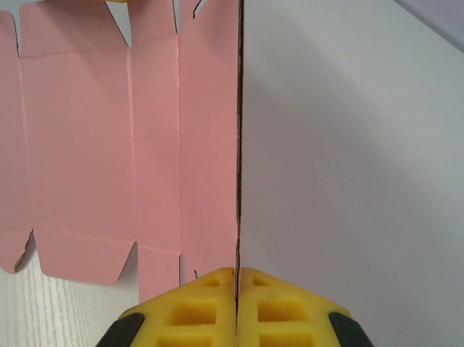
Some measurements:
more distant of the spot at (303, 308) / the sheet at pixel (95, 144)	The sheet at pixel (95, 144).
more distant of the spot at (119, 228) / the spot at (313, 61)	The spot at (313, 61).
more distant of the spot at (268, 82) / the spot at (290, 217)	The spot at (268, 82).
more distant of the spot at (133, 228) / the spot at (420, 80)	The spot at (420, 80).
